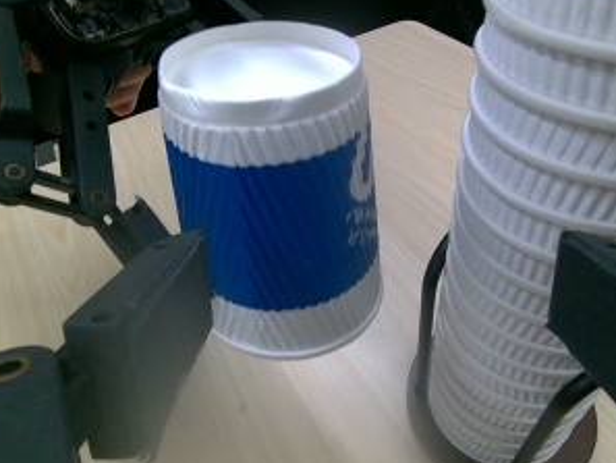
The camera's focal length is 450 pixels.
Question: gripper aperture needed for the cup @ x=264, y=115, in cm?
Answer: Edge to edge, the cup @ x=264, y=115 spans 5.6 cm.

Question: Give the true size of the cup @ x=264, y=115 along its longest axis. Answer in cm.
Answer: In real life, the cup @ x=264, y=115 is about 10.7 cm long.

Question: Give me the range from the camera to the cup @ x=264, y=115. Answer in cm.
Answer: The cup @ x=264, y=115 is at a depth of 10.5 cm.

